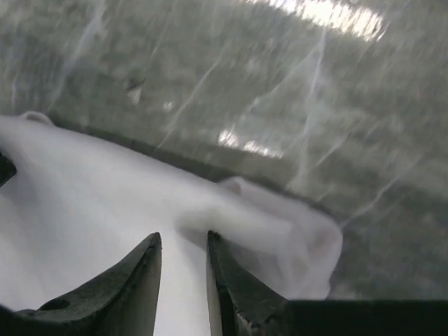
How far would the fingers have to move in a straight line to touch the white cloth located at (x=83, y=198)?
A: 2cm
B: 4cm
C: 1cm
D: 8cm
D
